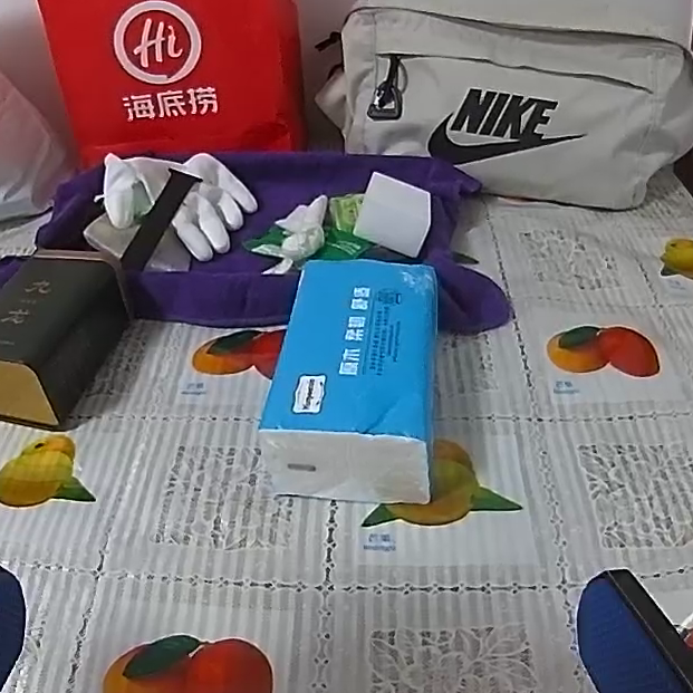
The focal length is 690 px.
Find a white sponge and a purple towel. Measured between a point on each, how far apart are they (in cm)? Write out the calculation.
White sponge: at (394, 213), depth: about 48.3 cm
Purple towel: at (243, 280), depth: about 48.1 cm
Offset across the image: about 11.9 cm
Depth offset = 48.3 - 48.1 = 0.2 cm
Straight-line distance = sqrt(offset across the image^2 + depth offset^2) = sqrt(11.9^2 + 0.2^2) = 11.9 cm
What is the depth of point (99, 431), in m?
0.438
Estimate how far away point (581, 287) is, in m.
0.502
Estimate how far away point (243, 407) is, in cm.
44.3
